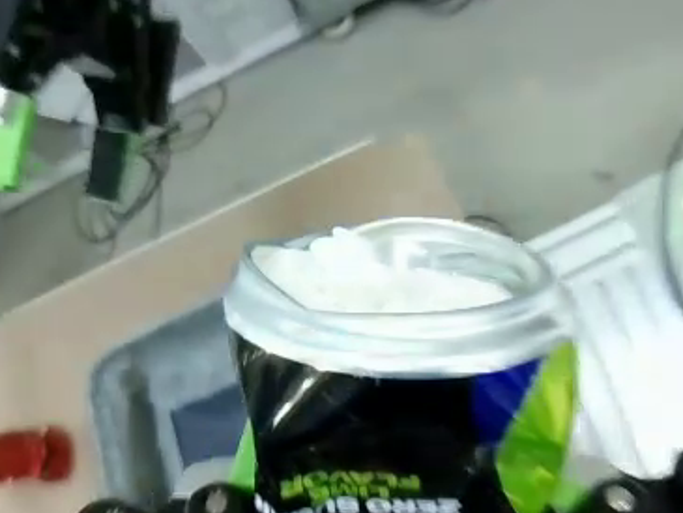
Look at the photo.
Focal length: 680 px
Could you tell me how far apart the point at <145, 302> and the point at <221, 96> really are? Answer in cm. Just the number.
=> 122.9
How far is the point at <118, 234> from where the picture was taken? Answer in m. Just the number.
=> 1.724
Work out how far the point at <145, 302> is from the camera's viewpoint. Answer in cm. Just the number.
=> 54.4
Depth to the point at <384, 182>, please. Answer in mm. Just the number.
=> 522
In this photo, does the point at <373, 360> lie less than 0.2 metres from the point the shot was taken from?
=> yes
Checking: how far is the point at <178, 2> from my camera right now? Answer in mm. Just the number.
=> 1491
